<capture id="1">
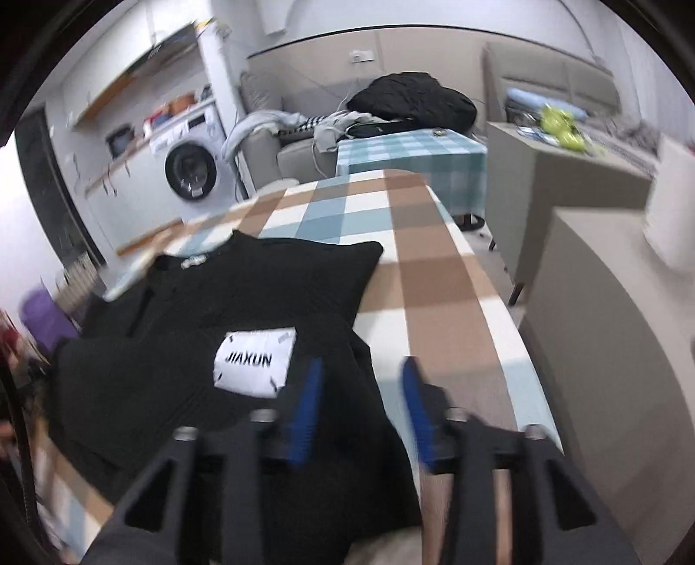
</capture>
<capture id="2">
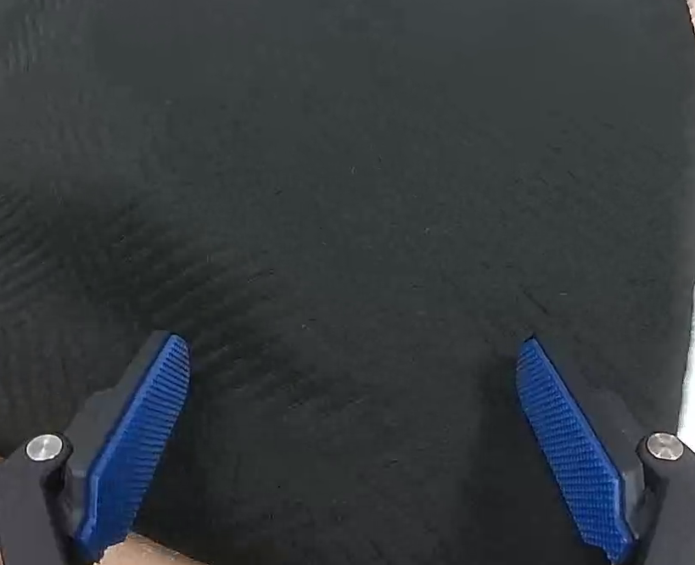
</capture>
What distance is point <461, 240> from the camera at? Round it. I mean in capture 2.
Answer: around 15 cm
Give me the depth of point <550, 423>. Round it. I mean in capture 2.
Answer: around 10 cm
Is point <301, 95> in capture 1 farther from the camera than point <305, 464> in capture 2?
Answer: yes
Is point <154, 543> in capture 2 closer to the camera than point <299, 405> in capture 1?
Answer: no
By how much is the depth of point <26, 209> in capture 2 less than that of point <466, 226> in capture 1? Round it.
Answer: 94 cm
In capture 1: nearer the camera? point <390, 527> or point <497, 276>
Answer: point <390, 527>
